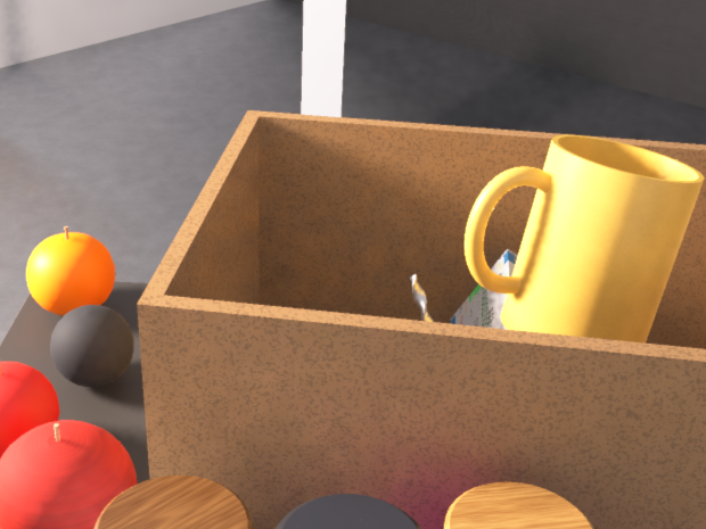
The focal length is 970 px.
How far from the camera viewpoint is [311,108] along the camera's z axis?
7.667 feet

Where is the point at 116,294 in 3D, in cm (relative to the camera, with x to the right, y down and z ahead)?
(-19.1, 2.4, 77.5)

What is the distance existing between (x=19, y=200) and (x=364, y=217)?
2.170m

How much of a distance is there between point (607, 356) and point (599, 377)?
0.45 inches

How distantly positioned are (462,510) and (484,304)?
0.216m

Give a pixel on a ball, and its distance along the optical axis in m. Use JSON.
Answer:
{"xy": [91, 346], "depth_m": 0.633}

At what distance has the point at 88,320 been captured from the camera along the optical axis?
2.099ft

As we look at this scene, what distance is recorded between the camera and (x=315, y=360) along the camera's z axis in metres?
0.452

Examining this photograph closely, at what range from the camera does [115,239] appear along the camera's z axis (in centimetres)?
247.9

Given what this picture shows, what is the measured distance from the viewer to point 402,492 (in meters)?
0.486

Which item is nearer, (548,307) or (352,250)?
(548,307)

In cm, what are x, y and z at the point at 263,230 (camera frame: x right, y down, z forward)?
(-6.5, -2.5, 70.7)

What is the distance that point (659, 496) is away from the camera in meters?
0.469

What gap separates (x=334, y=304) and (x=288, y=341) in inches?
11.16

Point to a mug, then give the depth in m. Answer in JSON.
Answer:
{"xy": [590, 239], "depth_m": 0.500}

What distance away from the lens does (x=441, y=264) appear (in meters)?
0.705

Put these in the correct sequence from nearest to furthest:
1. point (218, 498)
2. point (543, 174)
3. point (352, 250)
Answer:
point (218, 498), point (543, 174), point (352, 250)

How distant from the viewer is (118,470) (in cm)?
51.2
